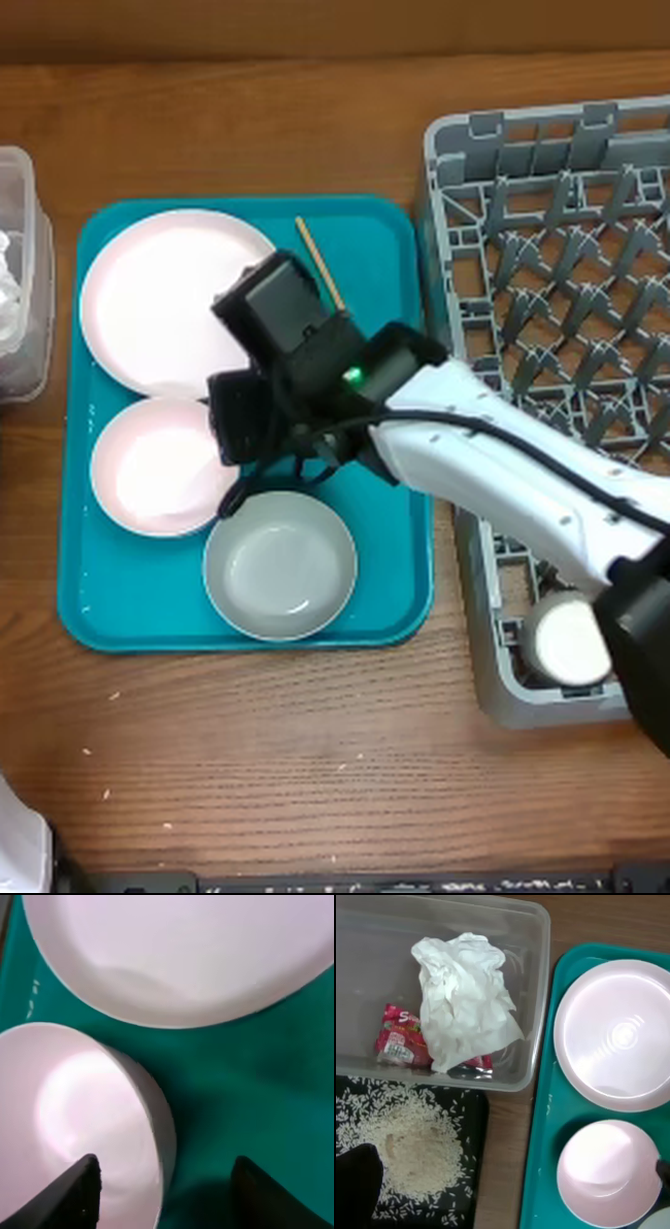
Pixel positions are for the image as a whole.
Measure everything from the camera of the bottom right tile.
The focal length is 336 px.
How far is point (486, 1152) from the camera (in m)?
0.410
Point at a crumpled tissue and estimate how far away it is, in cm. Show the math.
Location: (465, 997)
Edge pixels: (450, 940), (478, 1057)
Size in pixels = √((478 − 450)² + (1057 − 940)²) = 120 px
Real size ≈ 14.0 cm
Depth = focal length × real size ÷ size in pixels = 336 × 14.0 ÷ 120 = 39.2 cm
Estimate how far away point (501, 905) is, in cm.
32.7
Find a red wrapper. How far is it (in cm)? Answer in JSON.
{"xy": [397, 1046], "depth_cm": 37.5}
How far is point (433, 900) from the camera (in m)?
0.332
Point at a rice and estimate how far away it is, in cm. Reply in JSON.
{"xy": [413, 1147], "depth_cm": 39.6}
